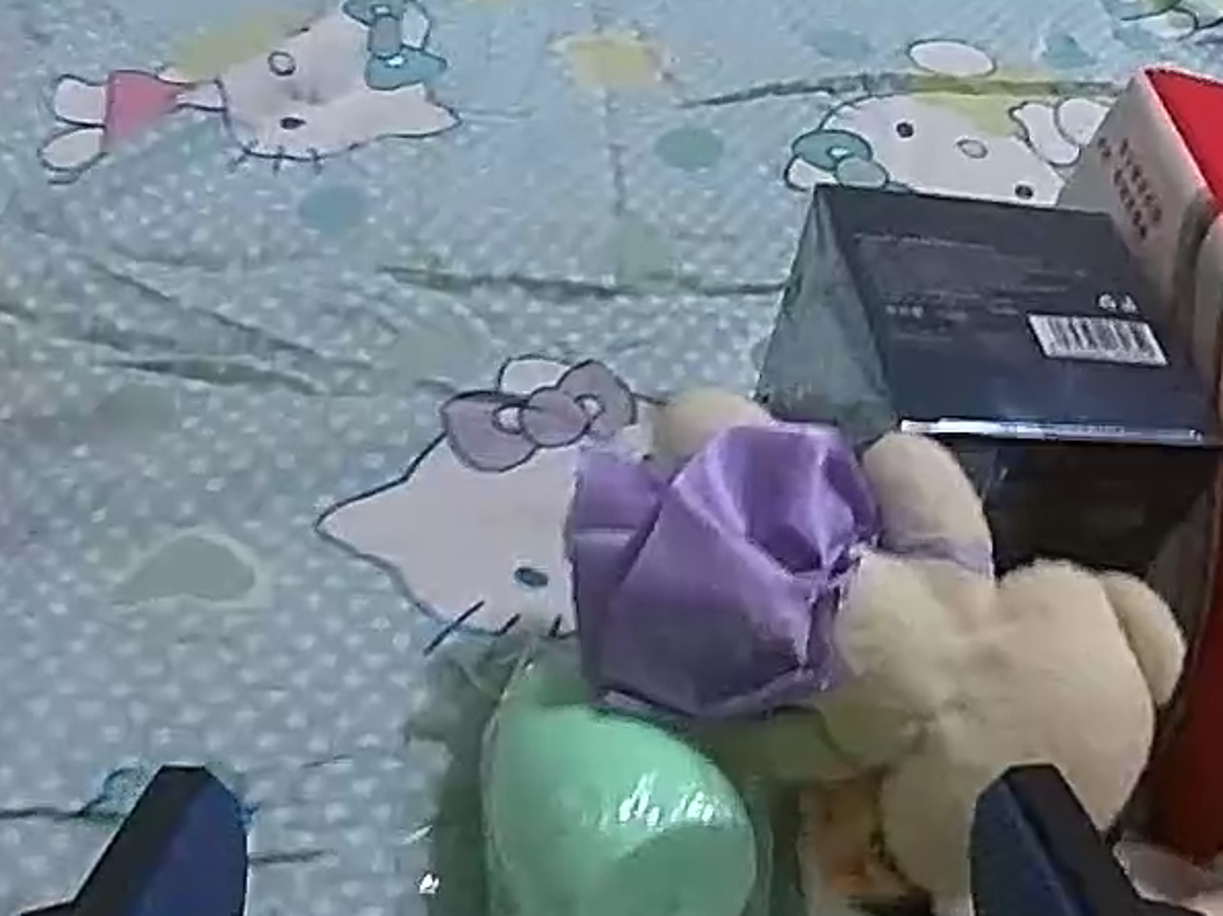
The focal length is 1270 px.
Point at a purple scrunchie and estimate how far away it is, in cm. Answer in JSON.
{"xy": [713, 569], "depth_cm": 19.1}
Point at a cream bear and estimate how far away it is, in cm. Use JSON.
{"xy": [1014, 663], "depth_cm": 19.0}
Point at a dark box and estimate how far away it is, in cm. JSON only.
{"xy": [991, 334], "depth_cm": 24.0}
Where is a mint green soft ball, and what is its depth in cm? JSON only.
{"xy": [608, 859], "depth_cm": 18.4}
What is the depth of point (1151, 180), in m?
0.269
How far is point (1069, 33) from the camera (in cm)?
44.2
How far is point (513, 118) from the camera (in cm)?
34.2
